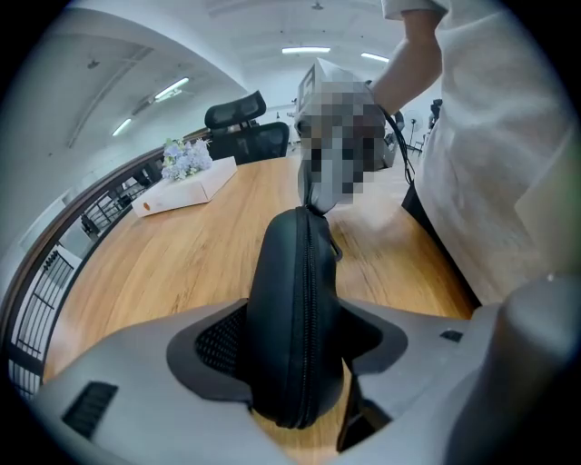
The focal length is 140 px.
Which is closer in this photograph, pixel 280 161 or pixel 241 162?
pixel 280 161

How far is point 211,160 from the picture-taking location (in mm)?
358

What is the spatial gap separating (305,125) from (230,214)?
0.201 meters

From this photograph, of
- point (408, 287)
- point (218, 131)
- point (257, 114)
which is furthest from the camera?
point (218, 131)

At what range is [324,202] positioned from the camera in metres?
0.125

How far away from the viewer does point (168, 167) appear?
0.893 ft

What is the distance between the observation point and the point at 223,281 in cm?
14.9

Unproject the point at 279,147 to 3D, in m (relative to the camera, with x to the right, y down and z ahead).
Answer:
(-0.057, -0.463, 0.677)

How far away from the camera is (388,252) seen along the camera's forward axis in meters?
0.152

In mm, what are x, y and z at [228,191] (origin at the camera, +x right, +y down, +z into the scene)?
(-166, -112, 346)

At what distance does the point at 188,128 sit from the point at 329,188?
18.297 ft

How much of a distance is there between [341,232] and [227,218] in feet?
0.664

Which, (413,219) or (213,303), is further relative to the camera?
(413,219)

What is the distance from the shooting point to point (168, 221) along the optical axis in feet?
0.913

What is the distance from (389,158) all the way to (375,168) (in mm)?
27

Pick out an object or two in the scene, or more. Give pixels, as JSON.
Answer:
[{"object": "black glasses case", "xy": [295, 291]}]

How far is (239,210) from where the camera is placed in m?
0.262

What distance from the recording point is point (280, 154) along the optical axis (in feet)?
2.274
